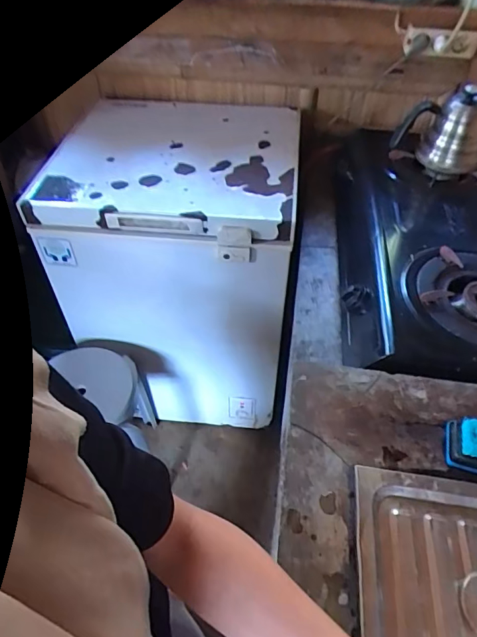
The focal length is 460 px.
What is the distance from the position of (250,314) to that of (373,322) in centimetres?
39.2

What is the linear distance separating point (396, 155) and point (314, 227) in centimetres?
25.3

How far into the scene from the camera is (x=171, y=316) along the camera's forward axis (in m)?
1.151

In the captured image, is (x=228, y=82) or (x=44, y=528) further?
(x=228, y=82)

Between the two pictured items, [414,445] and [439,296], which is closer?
[414,445]

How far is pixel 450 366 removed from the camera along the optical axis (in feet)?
2.203

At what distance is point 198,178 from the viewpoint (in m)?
1.025

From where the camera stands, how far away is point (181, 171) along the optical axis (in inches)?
41.39

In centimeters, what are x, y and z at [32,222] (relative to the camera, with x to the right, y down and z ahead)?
(-45.1, -21.0, 100.0)

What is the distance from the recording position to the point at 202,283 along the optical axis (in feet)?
3.467

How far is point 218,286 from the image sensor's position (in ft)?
3.471

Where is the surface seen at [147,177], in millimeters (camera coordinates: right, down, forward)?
(-205, -319, 1031)

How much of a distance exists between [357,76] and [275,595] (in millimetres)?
1251

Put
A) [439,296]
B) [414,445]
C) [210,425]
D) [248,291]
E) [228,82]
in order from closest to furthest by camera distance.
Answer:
[414,445] → [439,296] → [248,291] → [228,82] → [210,425]

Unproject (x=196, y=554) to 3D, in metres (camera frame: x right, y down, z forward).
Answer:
(-0.032, 0.182, 0.351)

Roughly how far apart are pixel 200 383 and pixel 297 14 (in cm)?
98.4

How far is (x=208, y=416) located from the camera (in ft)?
4.950

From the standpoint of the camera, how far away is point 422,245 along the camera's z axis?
33.42 inches

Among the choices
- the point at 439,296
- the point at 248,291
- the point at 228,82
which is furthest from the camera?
the point at 228,82

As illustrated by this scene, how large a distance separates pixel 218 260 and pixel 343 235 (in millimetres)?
282

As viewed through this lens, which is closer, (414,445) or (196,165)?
(414,445)

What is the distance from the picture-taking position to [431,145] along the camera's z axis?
1005 millimetres

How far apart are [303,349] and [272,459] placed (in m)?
0.795
